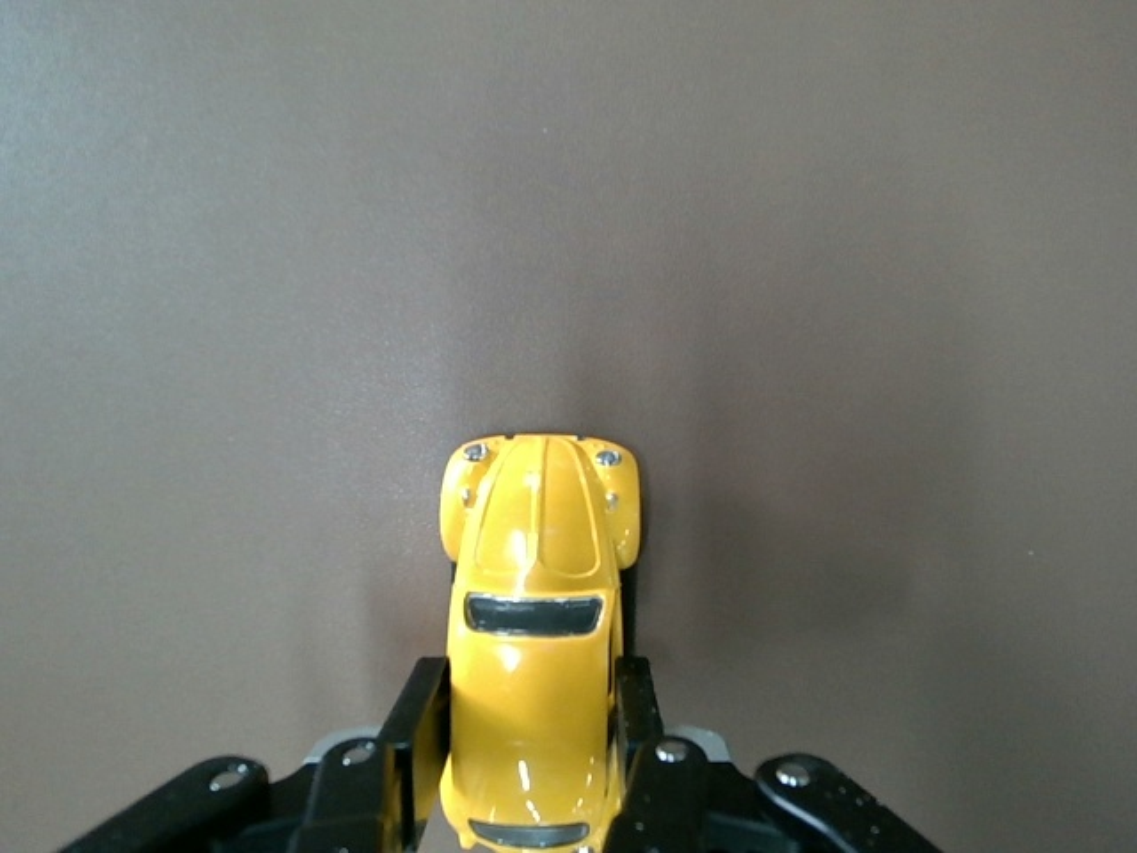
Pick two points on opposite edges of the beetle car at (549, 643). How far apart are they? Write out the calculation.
True size: about 3.8 cm
Endpoints: (448, 643), (622, 643)
Size in pixels = 622 - 448 = 174 px
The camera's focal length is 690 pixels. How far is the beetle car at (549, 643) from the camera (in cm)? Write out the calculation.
Distance from the camera = focal length * true size / size in pixels = 690 * 3.8 / 174 = 15.1 cm
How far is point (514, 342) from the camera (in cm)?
17.3
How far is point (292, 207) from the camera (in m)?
0.173
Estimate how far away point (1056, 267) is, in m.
0.172
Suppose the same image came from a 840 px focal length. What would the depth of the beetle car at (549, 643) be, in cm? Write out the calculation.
Distance from the camera = focal length * true size / size in pixels = 840 * 3.8 / 174 = 18.3 cm
